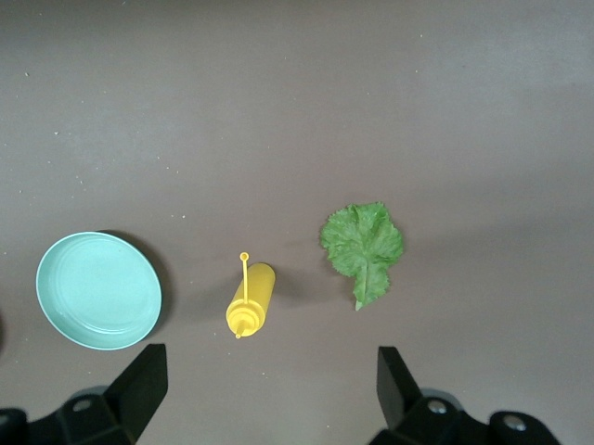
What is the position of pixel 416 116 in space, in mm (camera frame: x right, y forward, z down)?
(166, 510, -153)

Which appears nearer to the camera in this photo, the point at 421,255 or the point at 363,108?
the point at 363,108

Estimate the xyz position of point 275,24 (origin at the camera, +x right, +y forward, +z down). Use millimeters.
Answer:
(-33, 490, -274)

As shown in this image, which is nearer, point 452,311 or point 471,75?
point 471,75

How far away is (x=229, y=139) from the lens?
20.67 inches

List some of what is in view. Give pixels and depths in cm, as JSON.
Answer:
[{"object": "crinkly green lettuce leaf", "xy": [364, 243], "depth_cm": 54.4}, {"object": "mint green plate", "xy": [97, 289], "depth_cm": 57.7}, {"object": "yellow squeeze bottle", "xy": [251, 301], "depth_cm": 29.1}]

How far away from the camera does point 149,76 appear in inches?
20.08

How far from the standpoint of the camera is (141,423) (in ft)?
0.42

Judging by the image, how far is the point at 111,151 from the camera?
535 millimetres

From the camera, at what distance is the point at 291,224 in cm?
55.0

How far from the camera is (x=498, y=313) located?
56.9 centimetres

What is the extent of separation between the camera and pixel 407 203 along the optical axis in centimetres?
53.7

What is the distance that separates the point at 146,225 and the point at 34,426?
486 mm

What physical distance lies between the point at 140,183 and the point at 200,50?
0.697 feet

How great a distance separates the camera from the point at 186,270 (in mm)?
572

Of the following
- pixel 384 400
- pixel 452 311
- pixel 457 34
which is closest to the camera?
pixel 384 400

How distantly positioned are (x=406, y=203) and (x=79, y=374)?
0.62 metres

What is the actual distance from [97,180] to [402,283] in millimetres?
497
